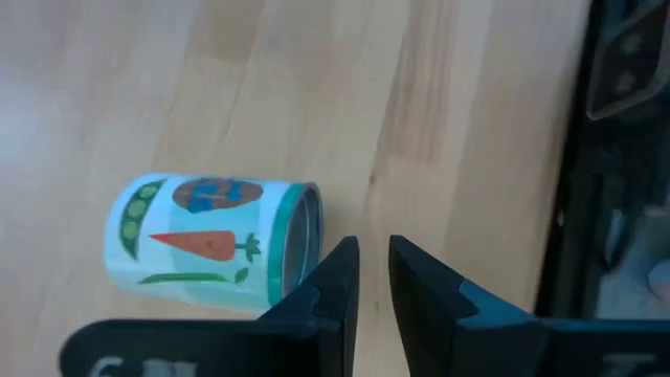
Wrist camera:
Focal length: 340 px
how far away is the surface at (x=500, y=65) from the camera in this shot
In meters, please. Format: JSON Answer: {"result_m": 0.189}
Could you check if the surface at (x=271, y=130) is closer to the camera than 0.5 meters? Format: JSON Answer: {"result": true}
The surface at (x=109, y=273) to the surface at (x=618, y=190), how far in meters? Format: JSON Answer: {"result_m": 0.235}
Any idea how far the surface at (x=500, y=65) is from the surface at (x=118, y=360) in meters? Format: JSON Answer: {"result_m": 0.211}
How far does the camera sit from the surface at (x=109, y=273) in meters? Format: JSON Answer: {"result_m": 0.148}
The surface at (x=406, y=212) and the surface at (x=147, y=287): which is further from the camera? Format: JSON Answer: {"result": "surface at (x=406, y=212)"}
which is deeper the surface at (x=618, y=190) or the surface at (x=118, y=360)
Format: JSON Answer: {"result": "surface at (x=618, y=190)"}
